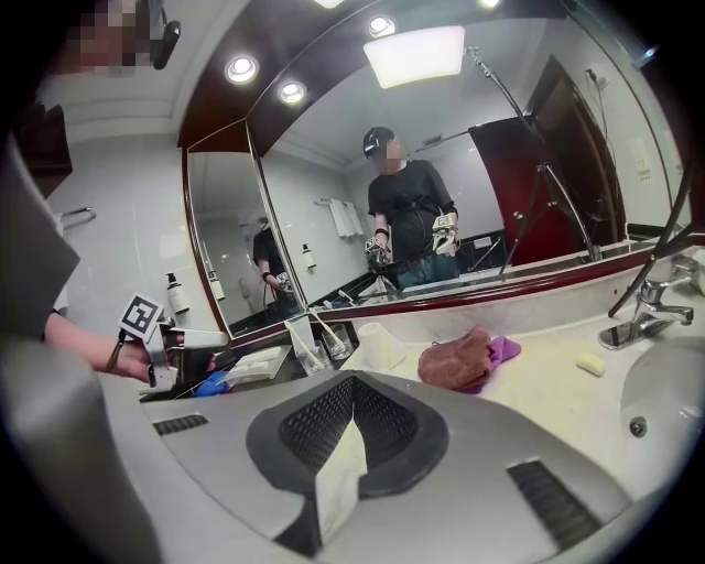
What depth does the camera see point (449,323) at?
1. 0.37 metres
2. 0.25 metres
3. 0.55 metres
1. 0.37 metres
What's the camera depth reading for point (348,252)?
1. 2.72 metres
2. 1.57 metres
2. 1.57 metres
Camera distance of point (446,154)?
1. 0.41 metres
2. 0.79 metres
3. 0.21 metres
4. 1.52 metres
4. 1.52 metres
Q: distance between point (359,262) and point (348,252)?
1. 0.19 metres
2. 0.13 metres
1. 0.19 metres
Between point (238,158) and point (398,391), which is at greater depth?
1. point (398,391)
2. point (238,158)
2. point (238,158)
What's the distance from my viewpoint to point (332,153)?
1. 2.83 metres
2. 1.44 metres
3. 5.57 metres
2. 1.44 metres
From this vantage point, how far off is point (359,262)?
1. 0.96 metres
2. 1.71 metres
2. 1.71 metres
